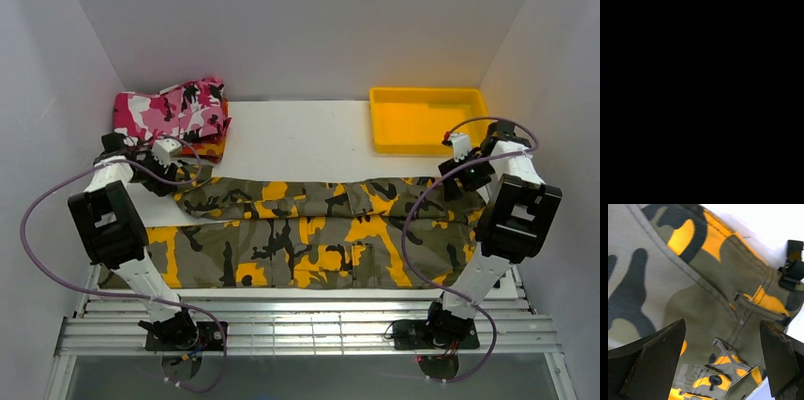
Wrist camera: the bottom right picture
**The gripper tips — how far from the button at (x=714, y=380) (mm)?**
112

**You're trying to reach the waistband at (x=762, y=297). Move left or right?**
right

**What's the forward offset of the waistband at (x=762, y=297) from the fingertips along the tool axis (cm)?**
2.4

